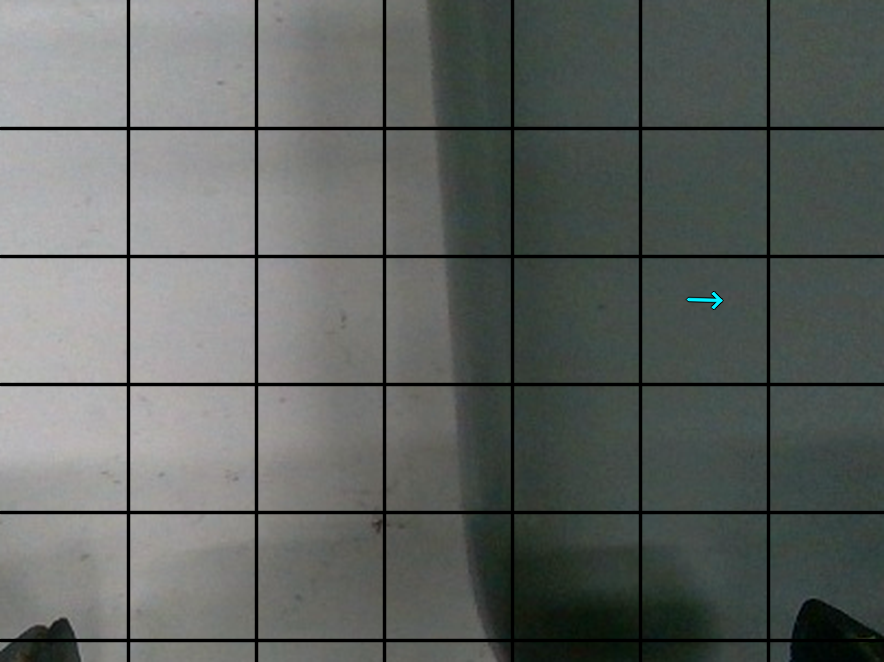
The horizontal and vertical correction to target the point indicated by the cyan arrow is 4 cm to the right and 3 cm up.
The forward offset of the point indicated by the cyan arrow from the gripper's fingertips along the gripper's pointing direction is 4 cm.
